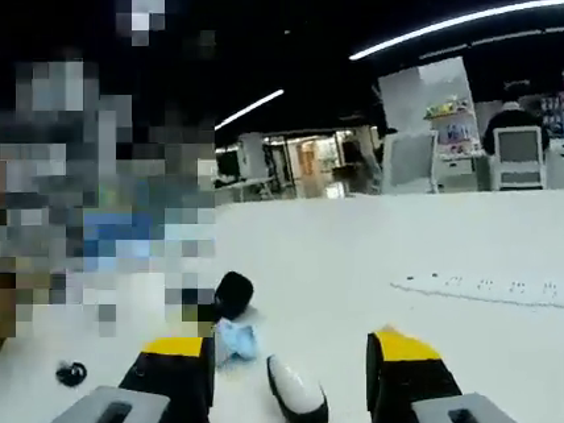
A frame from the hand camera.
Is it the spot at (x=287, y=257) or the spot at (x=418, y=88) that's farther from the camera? It's the spot at (x=418, y=88).
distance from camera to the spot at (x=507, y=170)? Close to 1.7 m.
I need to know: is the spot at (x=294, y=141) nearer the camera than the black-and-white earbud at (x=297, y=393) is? no
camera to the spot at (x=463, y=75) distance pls About 2.9 m.
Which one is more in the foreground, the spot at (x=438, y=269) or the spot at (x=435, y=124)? The nearer one is the spot at (x=438, y=269).
